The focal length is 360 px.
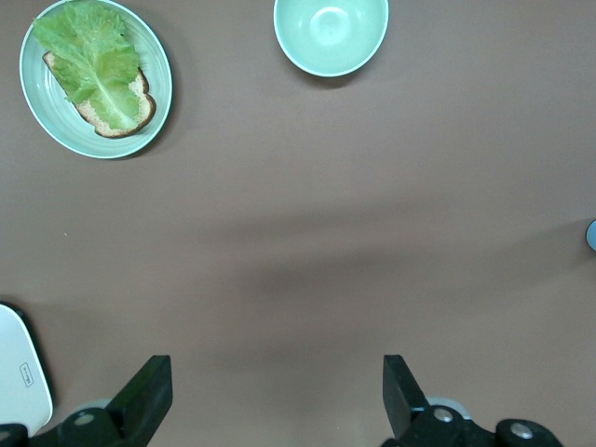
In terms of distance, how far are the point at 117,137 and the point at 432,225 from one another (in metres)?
0.466

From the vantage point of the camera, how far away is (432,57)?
478mm

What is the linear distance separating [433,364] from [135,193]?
1.768ft

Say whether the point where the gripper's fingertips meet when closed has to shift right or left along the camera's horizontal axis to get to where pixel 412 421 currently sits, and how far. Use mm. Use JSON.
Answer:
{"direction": "right", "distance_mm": 45}

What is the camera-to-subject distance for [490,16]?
1.526 ft

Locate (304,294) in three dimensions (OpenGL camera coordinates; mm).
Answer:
(6, -105, -562)

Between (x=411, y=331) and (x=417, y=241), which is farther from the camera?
(x=411, y=331)

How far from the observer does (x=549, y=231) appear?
0.531 meters

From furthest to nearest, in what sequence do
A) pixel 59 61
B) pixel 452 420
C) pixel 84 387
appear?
1. pixel 84 387
2. pixel 59 61
3. pixel 452 420

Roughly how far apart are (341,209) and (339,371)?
27.1cm

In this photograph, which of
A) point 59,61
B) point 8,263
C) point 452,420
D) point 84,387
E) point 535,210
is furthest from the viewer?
point 84,387

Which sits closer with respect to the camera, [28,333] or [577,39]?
[577,39]

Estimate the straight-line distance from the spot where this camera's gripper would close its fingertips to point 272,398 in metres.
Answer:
0.499

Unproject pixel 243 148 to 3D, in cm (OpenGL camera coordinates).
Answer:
(-8.1, 11.2, -51.1)

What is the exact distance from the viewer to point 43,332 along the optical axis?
0.587 m

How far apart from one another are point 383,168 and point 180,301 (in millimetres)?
372

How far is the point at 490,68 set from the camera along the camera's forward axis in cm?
48.0

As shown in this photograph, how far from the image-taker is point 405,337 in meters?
0.576

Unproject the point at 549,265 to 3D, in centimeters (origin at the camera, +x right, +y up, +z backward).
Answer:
(37.8, -5.8, -54.3)

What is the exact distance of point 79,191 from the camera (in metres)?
0.530

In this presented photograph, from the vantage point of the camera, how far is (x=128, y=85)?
475 millimetres

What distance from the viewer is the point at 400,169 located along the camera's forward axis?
513 millimetres

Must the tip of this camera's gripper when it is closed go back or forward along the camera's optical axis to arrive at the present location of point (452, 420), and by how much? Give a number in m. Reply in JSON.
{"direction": "back", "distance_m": 0.063}

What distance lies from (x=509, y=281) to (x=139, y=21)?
636 mm

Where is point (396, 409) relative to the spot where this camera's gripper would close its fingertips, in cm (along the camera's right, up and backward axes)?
(4.4, -0.3, 3.6)

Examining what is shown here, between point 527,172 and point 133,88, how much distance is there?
55.8cm

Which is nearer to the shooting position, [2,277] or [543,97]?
[543,97]
